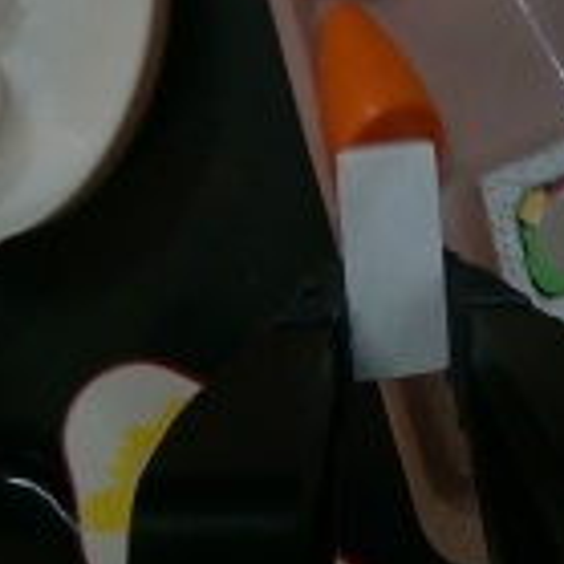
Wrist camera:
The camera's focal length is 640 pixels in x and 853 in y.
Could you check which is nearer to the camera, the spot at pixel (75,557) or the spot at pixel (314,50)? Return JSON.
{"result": "spot at pixel (314,50)"}
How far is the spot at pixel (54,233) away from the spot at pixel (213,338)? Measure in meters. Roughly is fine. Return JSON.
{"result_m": 0.06}
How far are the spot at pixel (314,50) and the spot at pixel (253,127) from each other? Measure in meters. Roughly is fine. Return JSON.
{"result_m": 0.03}
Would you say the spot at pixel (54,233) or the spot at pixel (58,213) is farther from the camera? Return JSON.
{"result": "spot at pixel (54,233)"}
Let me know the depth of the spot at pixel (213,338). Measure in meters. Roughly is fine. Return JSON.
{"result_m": 0.22}
